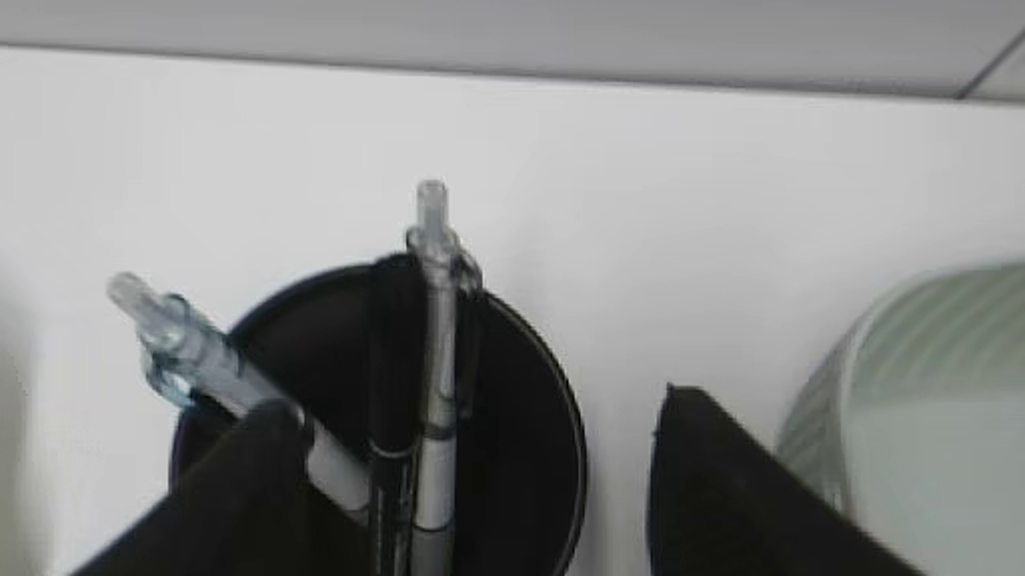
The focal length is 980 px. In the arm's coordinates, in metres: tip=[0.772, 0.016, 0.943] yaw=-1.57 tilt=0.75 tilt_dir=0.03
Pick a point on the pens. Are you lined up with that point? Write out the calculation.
Pens: pixel (429, 405)
Going straight down, the gripper lands at: (486, 529)
Offset right in the picture ≈ -0.012 m
Offset up in the picture ≈ 0.023 m
Picture right, in the arm's axes = (cos(yaw), sin(yaw)) = (cos(-1.57), sin(-1.57)) = (0.001, -1.000)
Picture up, in the arm's axes = (-sin(yaw), cos(yaw)) = (1.000, 0.001)
Move = offset right × picture right + offset up × picture up = -0.012 × (0.001, -1.000) + 0.023 × (1.000, 0.001) = (0.023, 0.012) m
Target = tip + move = (0.772, 0.016) + (0.023, 0.012) = (0.795, 0.028) m
Distance to move = √(0.023² + 0.012²) = 0.026 m
Lined up (within 0.02 m)? 0.026 ≥ 0.02, so no
